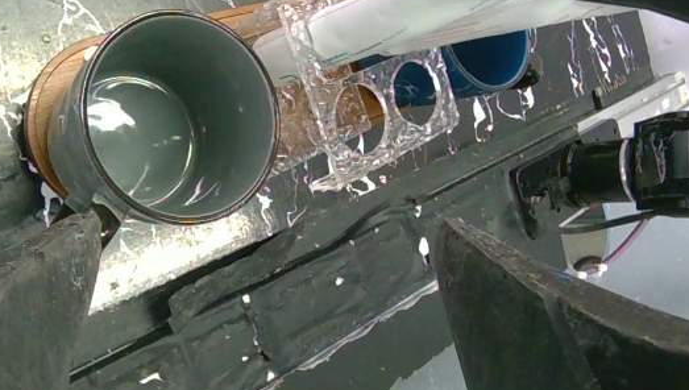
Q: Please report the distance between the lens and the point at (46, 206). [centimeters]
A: 29.5 centimeters
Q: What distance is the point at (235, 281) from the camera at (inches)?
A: 14.5 inches
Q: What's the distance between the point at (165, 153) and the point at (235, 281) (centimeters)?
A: 10.5 centimeters
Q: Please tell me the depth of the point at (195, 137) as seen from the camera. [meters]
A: 0.307 meters
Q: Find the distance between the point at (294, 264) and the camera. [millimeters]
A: 403 millimeters
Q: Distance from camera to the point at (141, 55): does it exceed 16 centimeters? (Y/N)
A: Y
